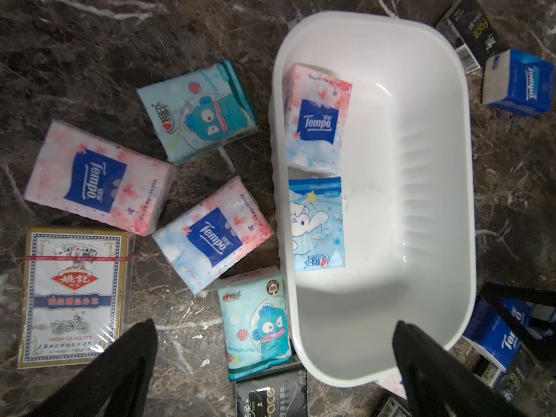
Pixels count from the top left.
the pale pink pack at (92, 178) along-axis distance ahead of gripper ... 0.080 m
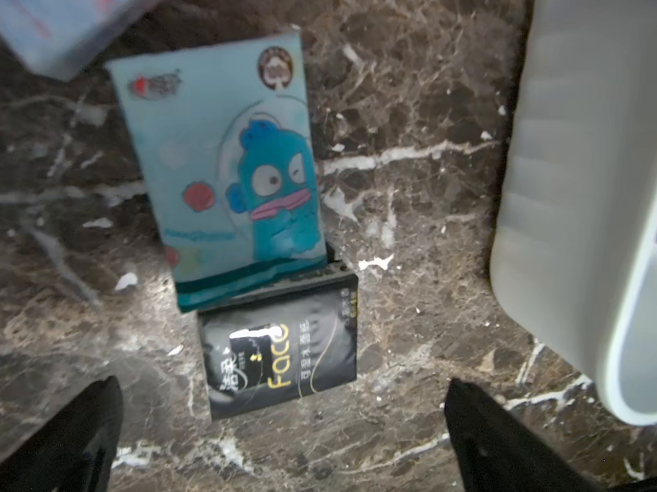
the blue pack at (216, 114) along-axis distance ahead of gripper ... 0.029 m
